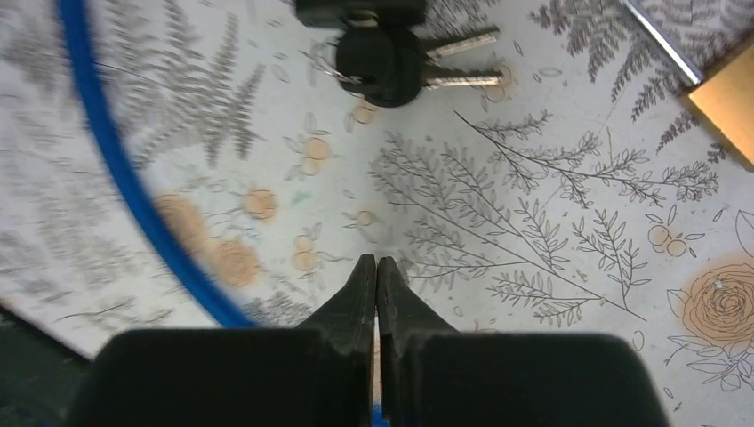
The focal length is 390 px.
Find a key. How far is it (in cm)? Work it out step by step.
Pixel: (364, 53)
Endpoints: (365, 28), (365, 94)
Span in the image = 94 − 28 = 66 px
True span ≈ 2.7 cm
Depth = focal length × true span / span in the image = 390 × 2.7 / 66 = 16.0 cm
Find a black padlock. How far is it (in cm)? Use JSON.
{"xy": [323, 18], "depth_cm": 16.6}
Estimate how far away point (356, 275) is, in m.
0.119
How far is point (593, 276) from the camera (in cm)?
18.8
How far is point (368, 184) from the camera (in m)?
0.196
